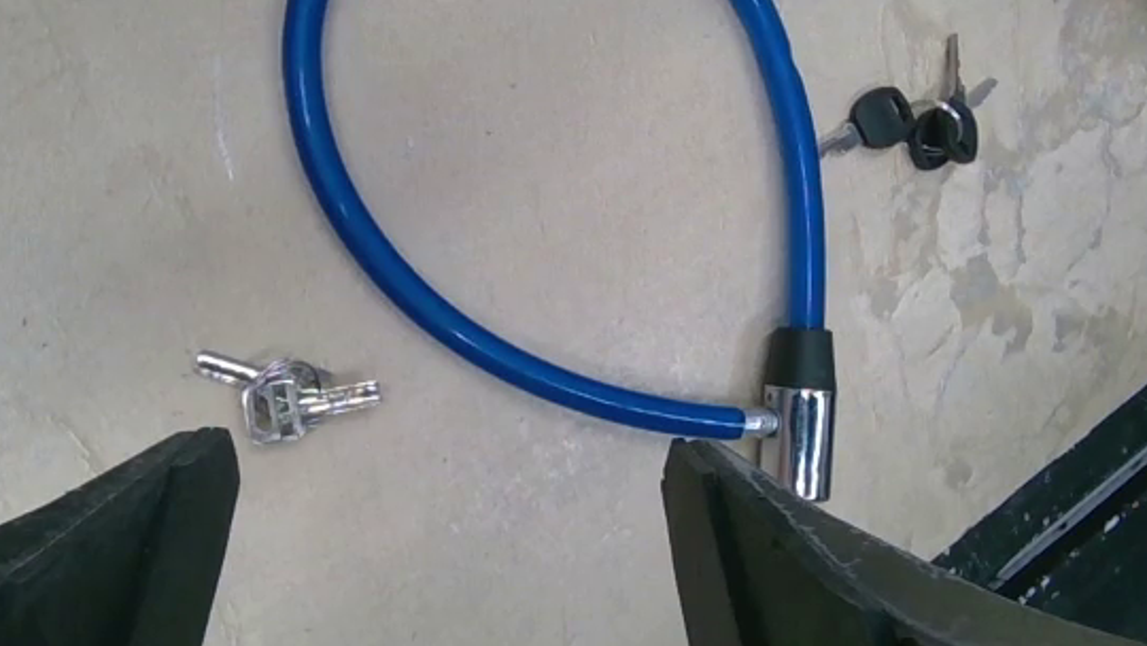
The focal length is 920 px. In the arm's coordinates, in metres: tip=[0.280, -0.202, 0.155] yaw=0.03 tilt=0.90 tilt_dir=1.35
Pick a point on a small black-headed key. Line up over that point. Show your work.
Small black-headed key: pixel (878, 126)
Spot straight below the gripper: (332, 390)
Offset right in the image: about 0.202 m
Offset up in the image: about 0.095 m
Image right, in the arm's axes = (cos(yaw), sin(yaw)) = (cos(0.03), sin(0.03)) = (1.000, 0.030)
Image up, in the arm's axes = (-sin(yaw), cos(yaw)) = (-0.030, 1.000)
Move = offset right * image right + offset up * image up = 0.202 * (1.000, 0.030) + 0.095 * (-0.030, 1.000) = (0.199, 0.101) m
New position = tip + move = (0.280, -0.202) + (0.199, 0.101) = (0.479, -0.101) m
Length of the move = sqrt(0.199^2 + 0.101^2) = 0.223 m
Already lined up (within 0.02 m)? 0.223 >= 0.02, so no
